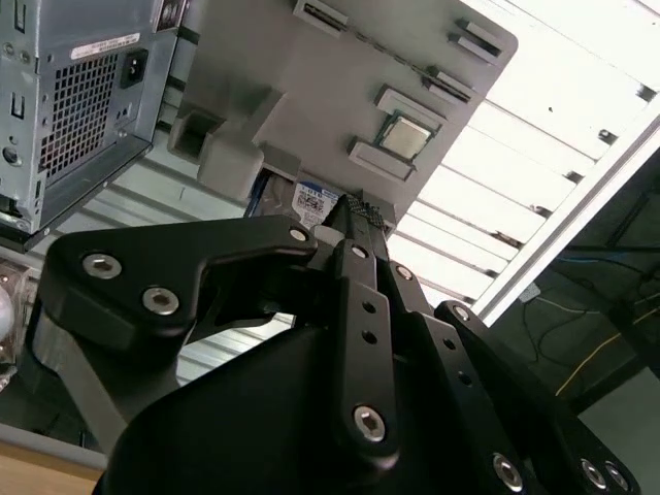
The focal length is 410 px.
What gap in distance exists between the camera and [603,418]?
1.640 metres

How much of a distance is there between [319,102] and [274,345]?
285 mm

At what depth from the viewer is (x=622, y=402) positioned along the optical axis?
1589 millimetres

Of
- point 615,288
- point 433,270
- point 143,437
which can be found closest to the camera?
point 143,437

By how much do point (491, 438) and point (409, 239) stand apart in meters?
0.342

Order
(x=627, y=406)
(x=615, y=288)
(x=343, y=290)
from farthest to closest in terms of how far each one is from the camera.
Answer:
(x=627, y=406)
(x=615, y=288)
(x=343, y=290)

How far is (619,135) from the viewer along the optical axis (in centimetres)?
34.2

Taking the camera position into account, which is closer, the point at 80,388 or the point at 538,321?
the point at 80,388

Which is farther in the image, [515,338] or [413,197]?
[515,338]

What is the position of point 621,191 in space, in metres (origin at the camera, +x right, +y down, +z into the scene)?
(0.891, -0.165, 1.229)

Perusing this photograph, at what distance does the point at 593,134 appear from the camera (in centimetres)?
34.4

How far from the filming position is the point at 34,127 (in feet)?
0.599

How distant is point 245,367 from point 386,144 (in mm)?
296

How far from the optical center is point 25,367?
0.269 ft

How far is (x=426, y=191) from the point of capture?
1.234 feet

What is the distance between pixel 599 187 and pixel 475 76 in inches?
6.36

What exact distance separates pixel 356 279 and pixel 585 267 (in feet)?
5.015

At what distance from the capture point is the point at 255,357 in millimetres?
75

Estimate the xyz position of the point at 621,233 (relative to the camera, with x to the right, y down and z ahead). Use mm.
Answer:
(938, -39, 1295)

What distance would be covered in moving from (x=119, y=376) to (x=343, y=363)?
0.125 ft

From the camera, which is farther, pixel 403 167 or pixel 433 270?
pixel 433 270

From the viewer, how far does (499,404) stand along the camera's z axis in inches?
3.89

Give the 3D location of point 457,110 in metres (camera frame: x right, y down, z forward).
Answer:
(0.104, -0.109, 0.329)
